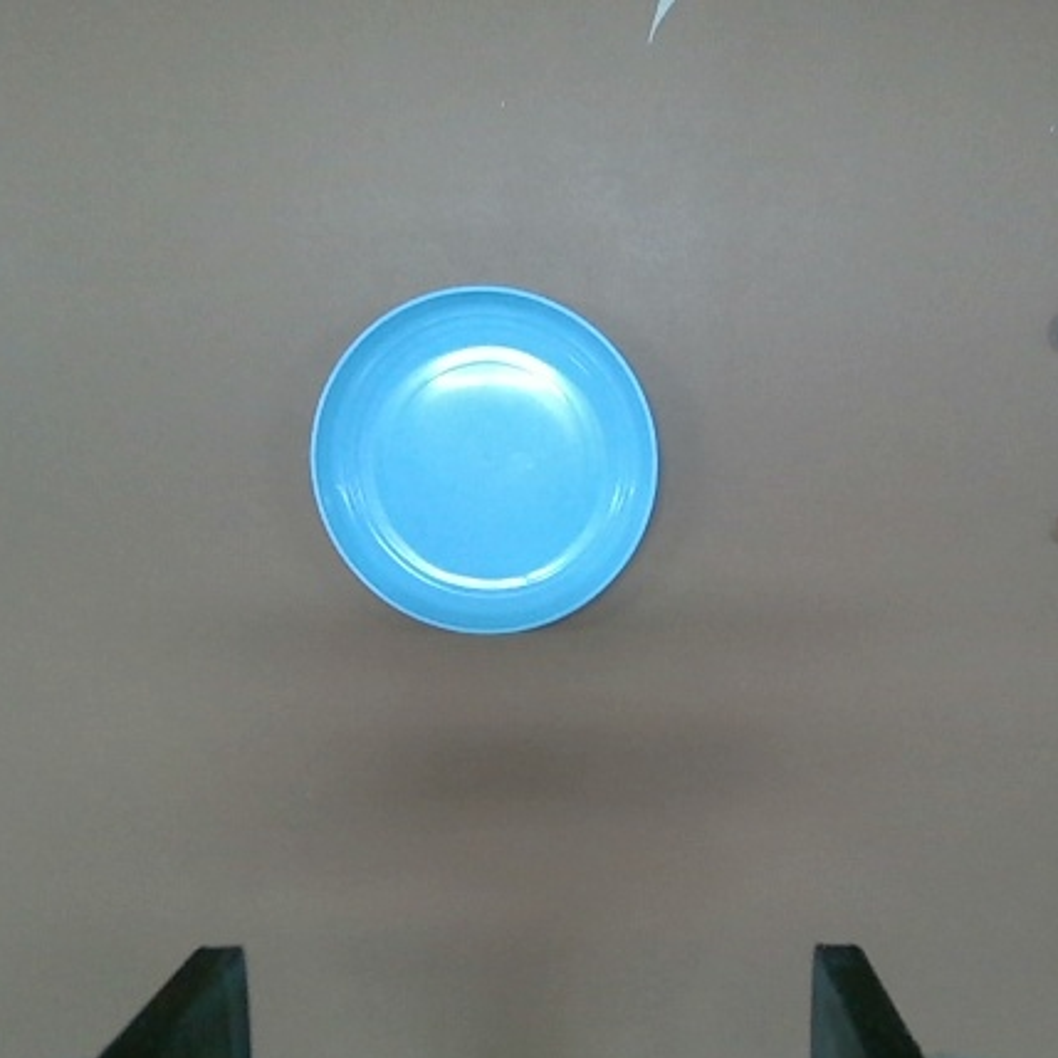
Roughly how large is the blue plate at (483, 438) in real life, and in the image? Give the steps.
True span ≈ 19.6 cm
Edges: (484, 287), (484, 631)
Apparent span = 631 − 287 = 344 px
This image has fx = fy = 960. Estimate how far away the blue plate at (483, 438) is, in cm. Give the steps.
Depth = focal length × true span ÷ apparent span = 960 × 19.6 ÷ 344 = 54.7 cm
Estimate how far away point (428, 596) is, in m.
0.568
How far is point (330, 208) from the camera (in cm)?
53.6
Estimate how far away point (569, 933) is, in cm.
63.2
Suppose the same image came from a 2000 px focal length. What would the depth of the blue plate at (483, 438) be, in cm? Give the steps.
Depth = focal length × true span ÷ apparent span = 2000 × 19.6 ÷ 344 = 114.0 cm
